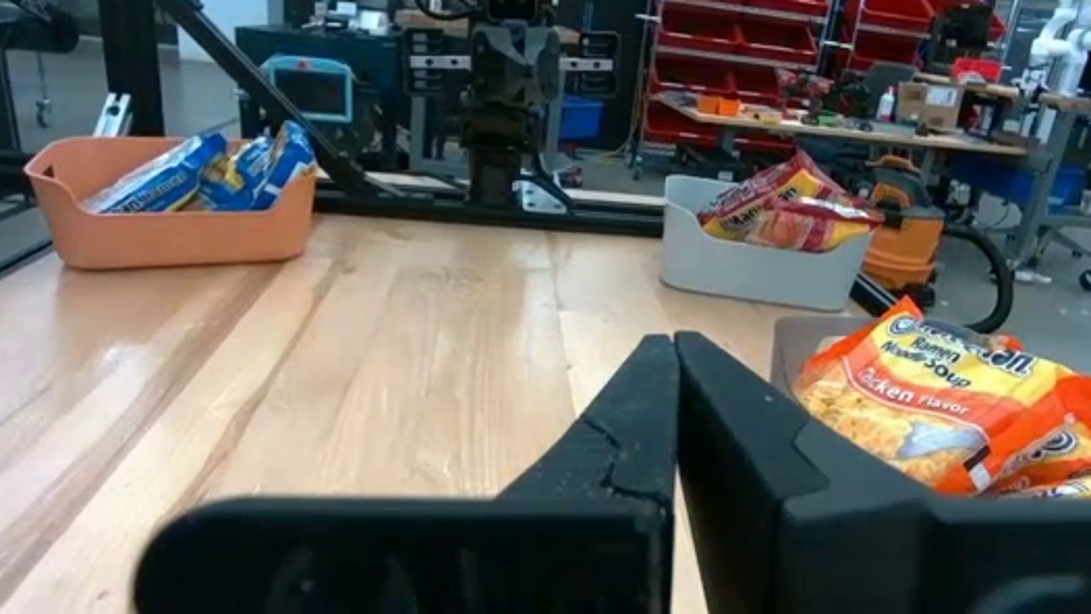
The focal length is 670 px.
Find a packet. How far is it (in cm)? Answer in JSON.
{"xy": [946, 405], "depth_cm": 31.5}
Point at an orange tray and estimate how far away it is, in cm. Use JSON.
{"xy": [146, 239], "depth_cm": 51.5}
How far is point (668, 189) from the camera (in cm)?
72.4
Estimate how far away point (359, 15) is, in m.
2.61
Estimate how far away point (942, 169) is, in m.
3.63
